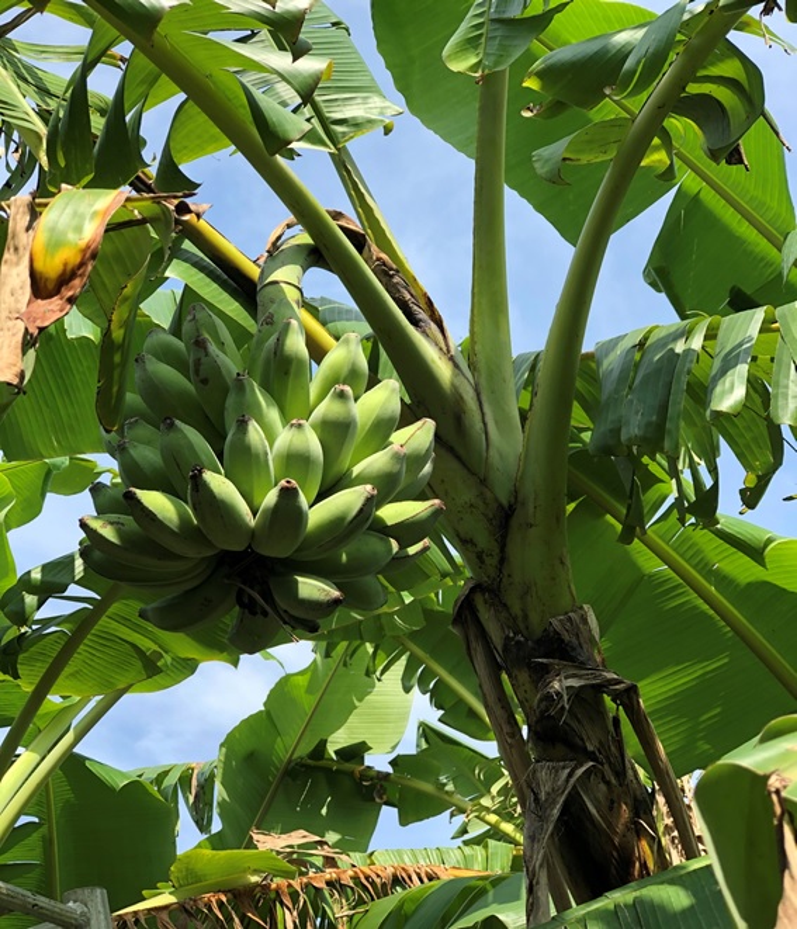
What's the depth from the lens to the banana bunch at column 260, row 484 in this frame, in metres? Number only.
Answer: 1.68
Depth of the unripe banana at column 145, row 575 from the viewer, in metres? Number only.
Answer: 1.75
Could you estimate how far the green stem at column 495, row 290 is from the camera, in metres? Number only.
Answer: 2.20
